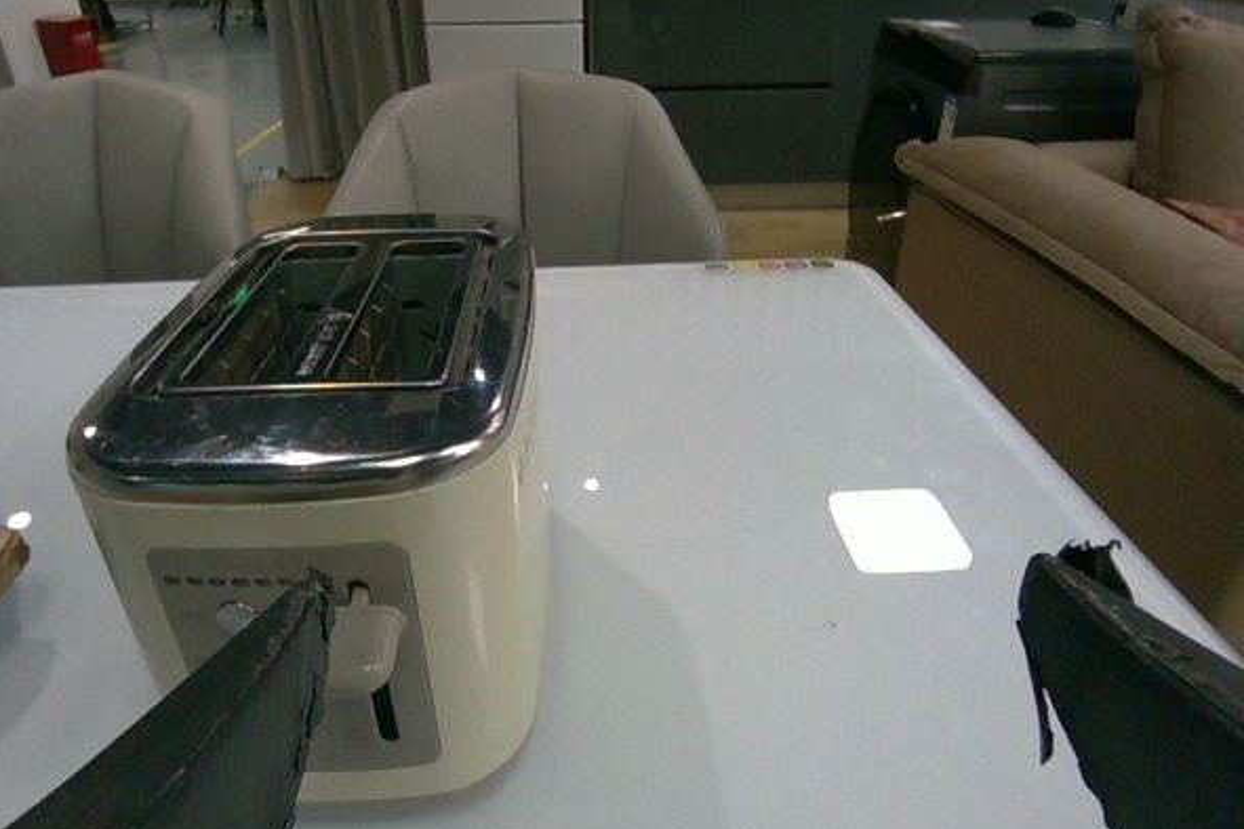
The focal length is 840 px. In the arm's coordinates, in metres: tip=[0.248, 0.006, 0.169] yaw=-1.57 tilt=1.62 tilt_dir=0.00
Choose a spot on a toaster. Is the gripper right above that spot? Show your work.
Toaster: at (318, 491)
Where the gripper would land: below the picture
Gap right in the picture: about -0.086 m
Gap up in the picture: about 0.131 m
Picture right, in the arm's axes = (cos(yaw), sin(yaw)) = (cos(-1.57), sin(-1.57)) = (0.001, -1.000)
Picture up, in the arm's axes = (-sin(yaw), cos(yaw)) = (1.000, 0.001)
Move = gap right * picture right + gap up * picture up = -0.086 * (0.001, -1.000) + 0.131 * (1.000, 0.001) = (0.131, 0.086) m
New position = tip + move = (0.248, 0.006) + (0.131, 0.086) = (0.379, 0.092) m
Distance to move = sqrt(0.131^2 + 0.086^2) = 0.157 m
Lined up (within 0.02 m)? 0.157 >= 0.02, so no
